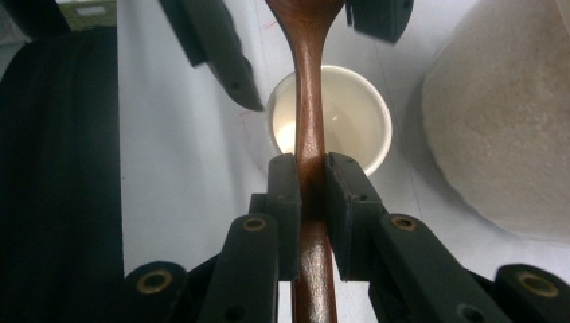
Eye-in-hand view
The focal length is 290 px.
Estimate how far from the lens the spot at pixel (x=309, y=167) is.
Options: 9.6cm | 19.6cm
9.6cm

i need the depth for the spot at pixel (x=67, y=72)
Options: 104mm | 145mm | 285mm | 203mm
285mm

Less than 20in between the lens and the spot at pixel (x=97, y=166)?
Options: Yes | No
Yes

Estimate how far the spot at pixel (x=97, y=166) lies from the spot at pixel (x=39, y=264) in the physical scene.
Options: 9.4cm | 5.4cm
9.4cm

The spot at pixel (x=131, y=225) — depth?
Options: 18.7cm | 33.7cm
18.7cm

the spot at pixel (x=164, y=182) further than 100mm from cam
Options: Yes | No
Yes

